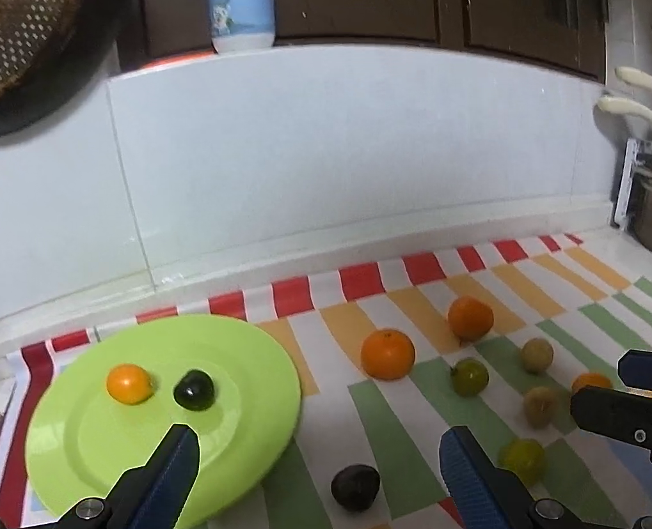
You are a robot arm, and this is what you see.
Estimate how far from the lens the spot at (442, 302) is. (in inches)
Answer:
14.9 inches.
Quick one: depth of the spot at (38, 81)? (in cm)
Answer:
Looks like 21.9 centimetres.
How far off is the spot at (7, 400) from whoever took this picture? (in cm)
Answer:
Its depth is about 27.7 centimetres.
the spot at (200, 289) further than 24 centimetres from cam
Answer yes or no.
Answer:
Yes.
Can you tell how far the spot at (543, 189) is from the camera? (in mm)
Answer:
Roughly 498 millimetres from the viewpoint.
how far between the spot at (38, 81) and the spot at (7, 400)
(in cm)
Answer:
Around 29.7 centimetres, point to point.
